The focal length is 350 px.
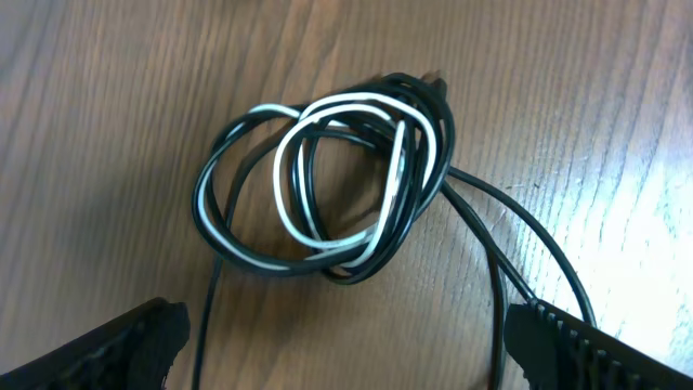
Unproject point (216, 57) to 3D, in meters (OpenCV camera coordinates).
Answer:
(-0.083, -0.085, 0.218)

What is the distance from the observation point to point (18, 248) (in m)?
0.24

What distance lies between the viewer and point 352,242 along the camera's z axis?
0.514ft

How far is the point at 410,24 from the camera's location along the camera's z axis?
0.20 meters

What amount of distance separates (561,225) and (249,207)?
174mm

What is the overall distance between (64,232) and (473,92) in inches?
10.76

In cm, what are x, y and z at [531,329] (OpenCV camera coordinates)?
(4.7, 3.5, 9.0)

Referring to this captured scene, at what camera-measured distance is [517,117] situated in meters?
0.19

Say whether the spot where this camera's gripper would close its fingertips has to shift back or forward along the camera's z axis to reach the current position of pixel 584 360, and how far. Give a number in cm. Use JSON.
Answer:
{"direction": "back", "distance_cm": 2.5}

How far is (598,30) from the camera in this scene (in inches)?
7.25

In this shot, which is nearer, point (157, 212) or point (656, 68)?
point (656, 68)

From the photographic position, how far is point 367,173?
201 millimetres

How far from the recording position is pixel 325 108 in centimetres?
18.3

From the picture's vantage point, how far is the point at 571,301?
183 millimetres

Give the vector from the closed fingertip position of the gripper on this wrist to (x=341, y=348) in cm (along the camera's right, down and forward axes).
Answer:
(-0.3, 5.4, 10.6)

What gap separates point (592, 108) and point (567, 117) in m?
0.01

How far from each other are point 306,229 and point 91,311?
0.16 m

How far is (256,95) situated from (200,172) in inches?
2.25

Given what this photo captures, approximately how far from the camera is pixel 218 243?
0.651 feet

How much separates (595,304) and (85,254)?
30.6 cm

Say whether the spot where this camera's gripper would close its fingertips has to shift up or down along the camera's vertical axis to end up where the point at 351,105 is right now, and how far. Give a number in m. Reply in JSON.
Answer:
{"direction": "up", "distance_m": 0.079}

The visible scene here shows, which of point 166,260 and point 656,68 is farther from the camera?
point 166,260

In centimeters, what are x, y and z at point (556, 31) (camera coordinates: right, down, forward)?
(11.1, -8.8, 18.7)

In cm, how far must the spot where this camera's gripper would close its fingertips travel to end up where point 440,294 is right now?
11.2

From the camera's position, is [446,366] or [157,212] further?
[157,212]
